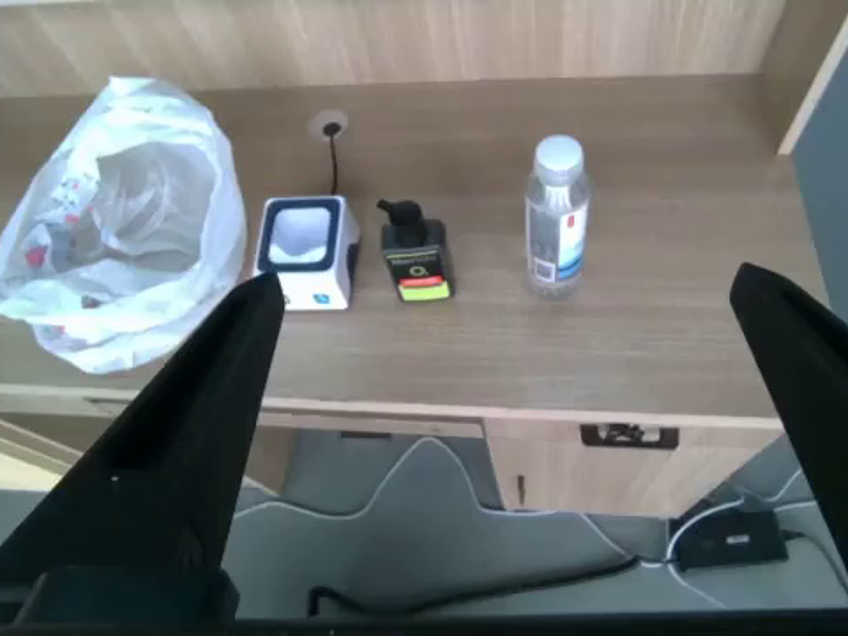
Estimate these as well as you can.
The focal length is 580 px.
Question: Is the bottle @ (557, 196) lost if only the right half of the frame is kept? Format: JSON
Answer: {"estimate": "no"}

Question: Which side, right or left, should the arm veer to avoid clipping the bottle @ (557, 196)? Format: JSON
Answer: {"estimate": "left"}

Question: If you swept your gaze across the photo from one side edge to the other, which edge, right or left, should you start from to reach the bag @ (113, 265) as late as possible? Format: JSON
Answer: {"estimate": "right"}

